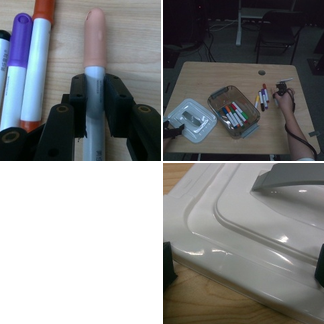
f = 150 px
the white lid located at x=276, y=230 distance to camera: 11 cm
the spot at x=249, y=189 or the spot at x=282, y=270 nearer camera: the spot at x=282, y=270
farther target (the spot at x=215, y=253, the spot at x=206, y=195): the spot at x=206, y=195
